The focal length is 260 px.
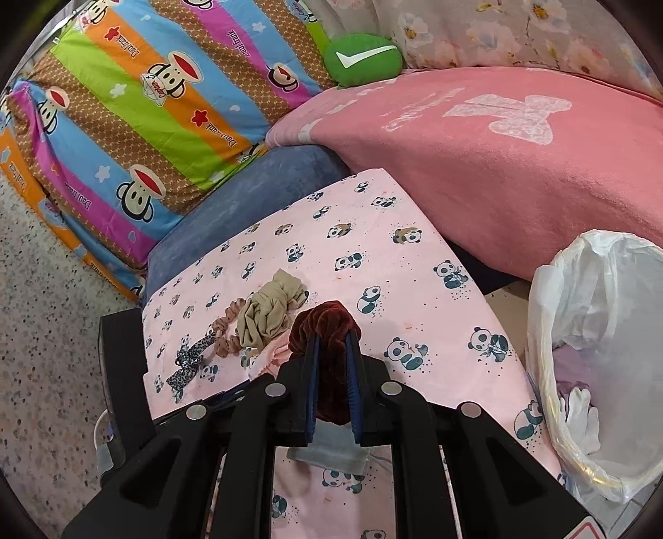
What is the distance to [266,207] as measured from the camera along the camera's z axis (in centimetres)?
66.1

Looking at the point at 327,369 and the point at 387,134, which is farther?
the point at 387,134

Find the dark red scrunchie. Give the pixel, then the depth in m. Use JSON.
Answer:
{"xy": [327, 328], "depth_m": 0.120}

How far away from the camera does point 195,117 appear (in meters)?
0.695

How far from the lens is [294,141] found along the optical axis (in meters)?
0.772

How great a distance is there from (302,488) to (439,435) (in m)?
0.168

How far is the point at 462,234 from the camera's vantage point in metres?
0.428

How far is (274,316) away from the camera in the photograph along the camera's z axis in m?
0.255

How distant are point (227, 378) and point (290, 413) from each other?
0.240 metres

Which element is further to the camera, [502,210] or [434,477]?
[502,210]

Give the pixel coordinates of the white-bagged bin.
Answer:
(597, 373)

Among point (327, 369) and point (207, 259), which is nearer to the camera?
point (327, 369)

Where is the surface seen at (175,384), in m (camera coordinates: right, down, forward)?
(-0.218, 0.145, 0.285)

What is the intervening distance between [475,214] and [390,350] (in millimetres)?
299

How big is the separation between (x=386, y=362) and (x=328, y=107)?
2.871ft

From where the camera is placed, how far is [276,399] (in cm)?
7.1

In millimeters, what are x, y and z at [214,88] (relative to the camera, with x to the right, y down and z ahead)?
(-436, -701, 672)

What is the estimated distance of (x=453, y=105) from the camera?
38.2 centimetres

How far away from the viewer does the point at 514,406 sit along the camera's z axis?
130mm
